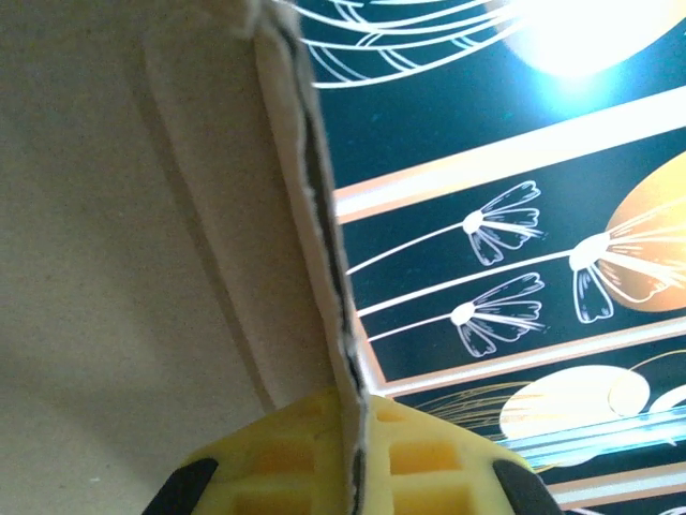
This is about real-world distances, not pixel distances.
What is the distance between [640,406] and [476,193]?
1.894 feet

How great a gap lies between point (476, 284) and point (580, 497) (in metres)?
0.483

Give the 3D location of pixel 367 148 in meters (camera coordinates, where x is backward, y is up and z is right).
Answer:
(-0.420, 0.110, 0.026)

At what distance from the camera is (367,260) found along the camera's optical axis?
19.99 inches

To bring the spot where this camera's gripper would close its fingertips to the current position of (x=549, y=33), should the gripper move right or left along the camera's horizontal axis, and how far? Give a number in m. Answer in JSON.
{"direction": "right", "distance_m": 0.178}

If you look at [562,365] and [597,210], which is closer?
[597,210]

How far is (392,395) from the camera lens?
0.683m

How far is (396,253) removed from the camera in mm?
504

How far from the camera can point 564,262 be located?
0.523 m

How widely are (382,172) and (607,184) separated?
24.8 cm

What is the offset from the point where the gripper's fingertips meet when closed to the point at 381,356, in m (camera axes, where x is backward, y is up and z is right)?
(-0.527, -0.107, 0.057)

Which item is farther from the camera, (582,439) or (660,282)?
(582,439)

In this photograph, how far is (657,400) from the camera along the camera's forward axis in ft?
2.400

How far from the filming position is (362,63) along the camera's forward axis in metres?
0.370

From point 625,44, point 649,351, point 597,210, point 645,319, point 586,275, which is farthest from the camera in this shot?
point 649,351

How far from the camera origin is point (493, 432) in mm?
774

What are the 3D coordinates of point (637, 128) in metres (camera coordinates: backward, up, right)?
(-0.419, 0.131, 0.296)

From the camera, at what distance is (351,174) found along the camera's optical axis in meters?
0.436

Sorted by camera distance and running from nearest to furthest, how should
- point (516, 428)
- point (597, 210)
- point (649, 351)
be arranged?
1. point (597, 210)
2. point (649, 351)
3. point (516, 428)

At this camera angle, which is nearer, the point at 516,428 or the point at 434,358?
the point at 434,358

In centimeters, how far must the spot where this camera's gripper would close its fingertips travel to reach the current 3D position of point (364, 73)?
34.6

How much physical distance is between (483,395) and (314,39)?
0.593m

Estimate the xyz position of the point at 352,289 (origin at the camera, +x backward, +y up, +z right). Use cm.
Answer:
(-53.5, -3.7, 1.4)

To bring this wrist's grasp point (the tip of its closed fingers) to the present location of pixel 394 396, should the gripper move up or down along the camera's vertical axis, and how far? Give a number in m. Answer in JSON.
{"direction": "down", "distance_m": 0.187}

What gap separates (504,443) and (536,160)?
0.586 meters

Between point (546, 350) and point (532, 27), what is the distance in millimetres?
455

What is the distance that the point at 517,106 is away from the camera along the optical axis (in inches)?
15.75
